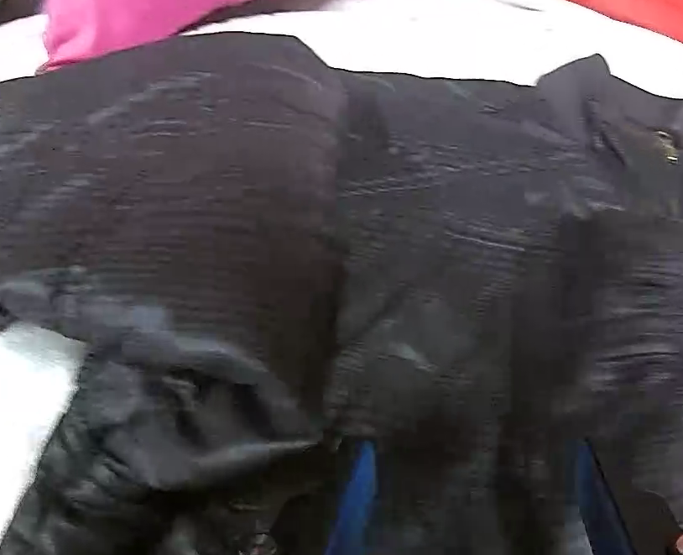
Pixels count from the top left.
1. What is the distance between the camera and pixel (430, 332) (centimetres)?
18.5 centimetres.
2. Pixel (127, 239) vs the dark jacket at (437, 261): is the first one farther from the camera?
Nope.
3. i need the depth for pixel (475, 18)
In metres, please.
0.388 metres.
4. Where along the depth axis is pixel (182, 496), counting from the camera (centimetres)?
13.7 centimetres.
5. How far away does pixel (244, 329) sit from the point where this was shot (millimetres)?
137 millimetres.
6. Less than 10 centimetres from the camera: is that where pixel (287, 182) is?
Nope.
